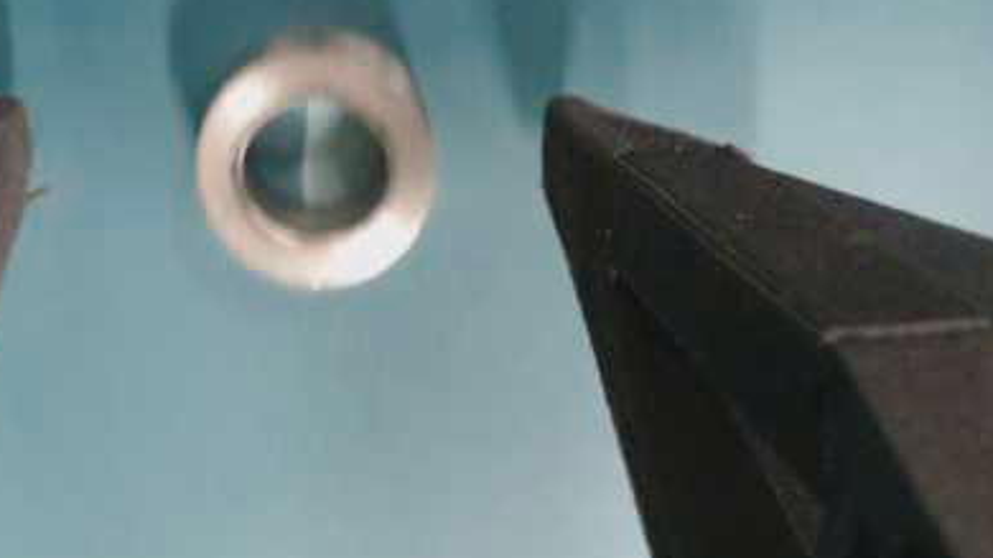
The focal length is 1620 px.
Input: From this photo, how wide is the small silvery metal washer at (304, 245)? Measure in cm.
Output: 2.0 centimetres
